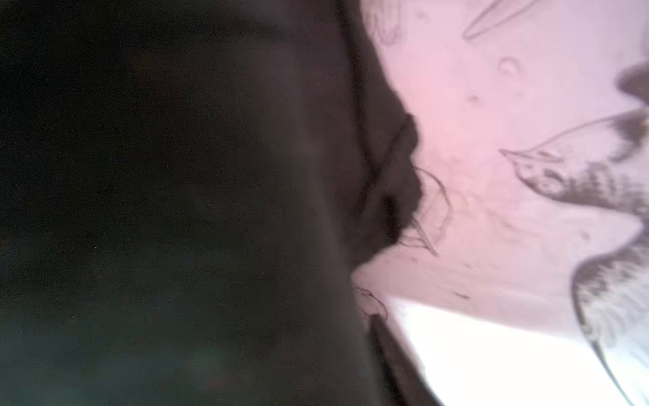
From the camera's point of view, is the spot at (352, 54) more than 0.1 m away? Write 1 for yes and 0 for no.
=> 0
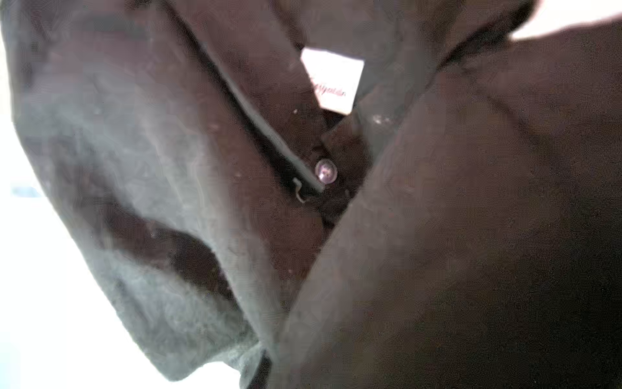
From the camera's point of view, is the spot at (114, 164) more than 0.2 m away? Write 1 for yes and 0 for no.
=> 0
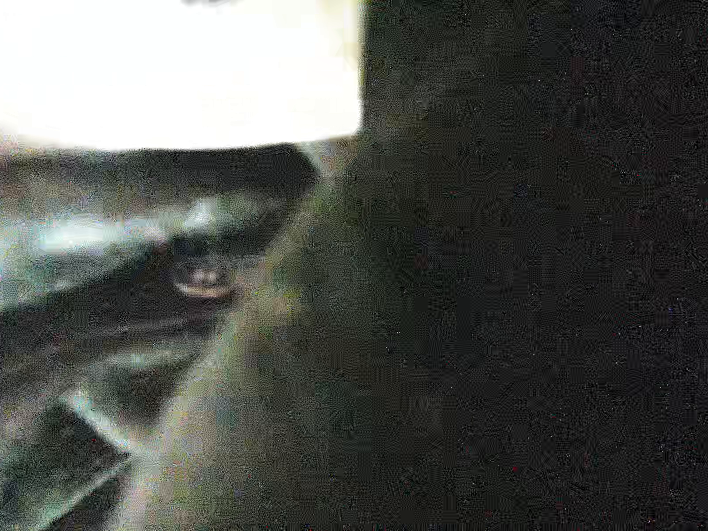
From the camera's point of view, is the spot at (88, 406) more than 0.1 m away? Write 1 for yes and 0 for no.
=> 0
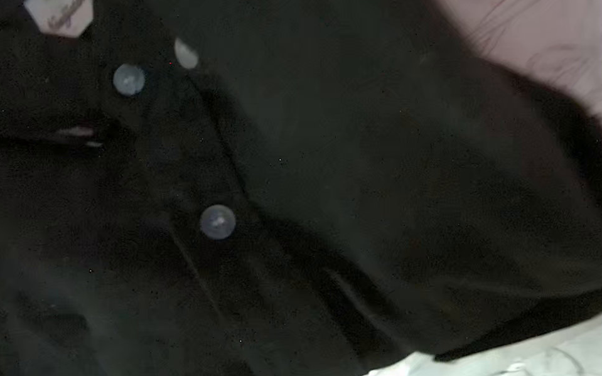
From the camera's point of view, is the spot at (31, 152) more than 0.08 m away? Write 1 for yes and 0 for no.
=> 1
